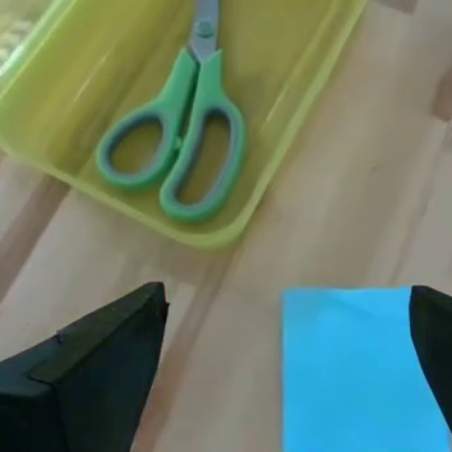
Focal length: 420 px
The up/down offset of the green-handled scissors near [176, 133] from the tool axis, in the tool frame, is 2.9 centimetres up.
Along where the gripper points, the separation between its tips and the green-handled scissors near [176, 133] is 13.6 centimetres.
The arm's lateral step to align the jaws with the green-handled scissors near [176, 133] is 5.5 centimetres to the left.
